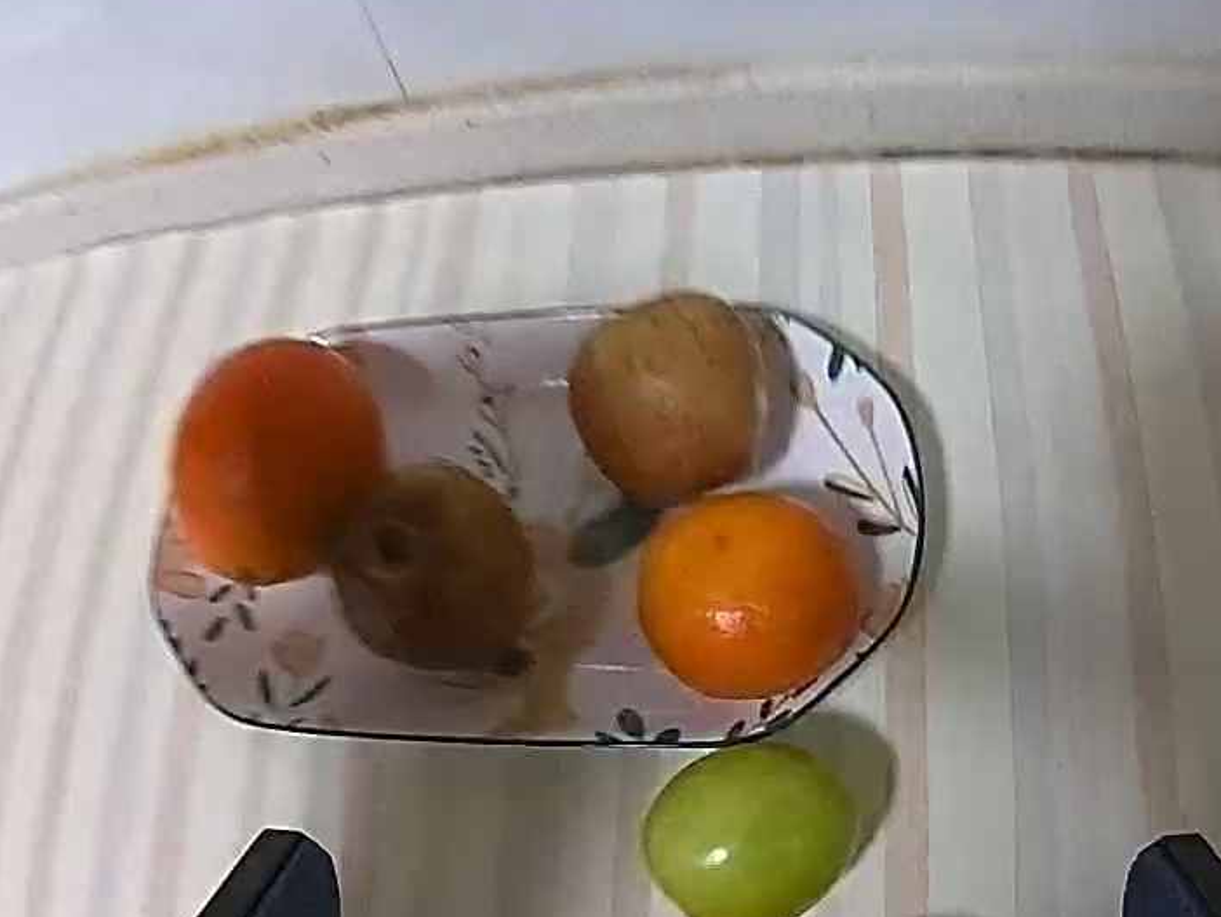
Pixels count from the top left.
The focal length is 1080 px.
Vertical direction in the photo, the floral plate @ (x=477, y=392) to the green apple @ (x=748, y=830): down.
Carrying the floral plate @ (x=477, y=392) to the green apple means a horizontal move to the right in the frame.
